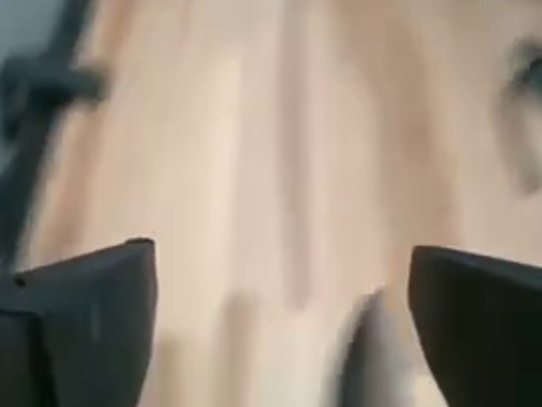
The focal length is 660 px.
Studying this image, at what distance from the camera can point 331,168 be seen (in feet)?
1.258

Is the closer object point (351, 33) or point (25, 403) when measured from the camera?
point (25, 403)

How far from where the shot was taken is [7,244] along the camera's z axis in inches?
12.06

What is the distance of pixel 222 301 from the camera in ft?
1.043

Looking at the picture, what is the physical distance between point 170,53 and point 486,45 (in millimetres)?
239

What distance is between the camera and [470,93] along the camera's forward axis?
1.489 feet

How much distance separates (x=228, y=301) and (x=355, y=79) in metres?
0.189

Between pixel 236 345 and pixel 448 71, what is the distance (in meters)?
0.262

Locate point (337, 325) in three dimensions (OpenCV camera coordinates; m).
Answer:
(0.032, 0.059, 0.326)

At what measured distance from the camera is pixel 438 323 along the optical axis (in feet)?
0.323

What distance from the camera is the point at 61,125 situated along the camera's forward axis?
1.163 feet

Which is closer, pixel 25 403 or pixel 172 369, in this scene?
pixel 25 403

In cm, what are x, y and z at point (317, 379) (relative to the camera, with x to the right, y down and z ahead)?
(2.1, 8.0, 30.7)

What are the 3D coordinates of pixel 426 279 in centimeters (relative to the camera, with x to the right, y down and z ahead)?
(2.3, 1.1, 10.1)

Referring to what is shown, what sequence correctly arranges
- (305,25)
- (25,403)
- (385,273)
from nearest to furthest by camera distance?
(25,403) → (385,273) → (305,25)

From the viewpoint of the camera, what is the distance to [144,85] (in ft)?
1.267

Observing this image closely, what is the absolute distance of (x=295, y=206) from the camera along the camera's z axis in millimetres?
362

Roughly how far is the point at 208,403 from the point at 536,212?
0.233 metres

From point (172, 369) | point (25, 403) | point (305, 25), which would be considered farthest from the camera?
point (305, 25)

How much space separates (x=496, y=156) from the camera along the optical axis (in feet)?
1.391

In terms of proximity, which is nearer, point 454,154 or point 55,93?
point 55,93

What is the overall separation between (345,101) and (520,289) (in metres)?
0.348

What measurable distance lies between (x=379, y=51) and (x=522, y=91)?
0.105 metres
